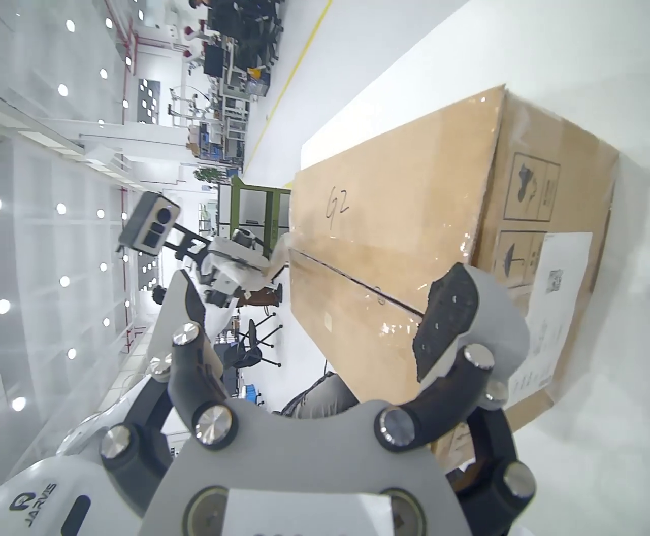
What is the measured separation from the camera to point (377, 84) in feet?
1.460

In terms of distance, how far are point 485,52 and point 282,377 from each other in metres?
3.795

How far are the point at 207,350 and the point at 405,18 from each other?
198.9 centimetres

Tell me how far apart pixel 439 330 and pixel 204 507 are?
0.266 ft

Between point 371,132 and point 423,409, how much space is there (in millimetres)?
507

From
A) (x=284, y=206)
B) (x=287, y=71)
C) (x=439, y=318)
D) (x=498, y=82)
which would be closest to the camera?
(x=439, y=318)

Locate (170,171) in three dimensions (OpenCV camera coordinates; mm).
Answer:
(-4207, -2547, 6839)

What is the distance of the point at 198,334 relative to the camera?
8.4cm

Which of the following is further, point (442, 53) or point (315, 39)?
point (315, 39)

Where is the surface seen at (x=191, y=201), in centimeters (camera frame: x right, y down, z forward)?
(-361.6, -167.0, 691.6)

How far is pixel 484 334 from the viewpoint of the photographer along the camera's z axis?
70 millimetres

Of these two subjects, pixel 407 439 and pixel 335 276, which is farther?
pixel 335 276

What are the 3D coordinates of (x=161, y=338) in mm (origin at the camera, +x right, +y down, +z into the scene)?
(-56, 28, 86)

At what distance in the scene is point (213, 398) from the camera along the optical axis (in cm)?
6.9

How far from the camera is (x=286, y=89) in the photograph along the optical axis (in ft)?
11.250

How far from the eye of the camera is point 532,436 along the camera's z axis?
22.7 centimetres

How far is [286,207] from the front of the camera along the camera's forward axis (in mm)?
2163

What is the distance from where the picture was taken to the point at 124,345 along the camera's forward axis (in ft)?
21.280

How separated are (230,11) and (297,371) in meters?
5.306

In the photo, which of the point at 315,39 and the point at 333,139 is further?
the point at 315,39

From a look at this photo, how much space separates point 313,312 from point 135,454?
10.63 inches

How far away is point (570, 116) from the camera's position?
18.7 centimetres

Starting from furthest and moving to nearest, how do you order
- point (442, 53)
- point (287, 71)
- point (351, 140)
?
point (287, 71) > point (351, 140) > point (442, 53)
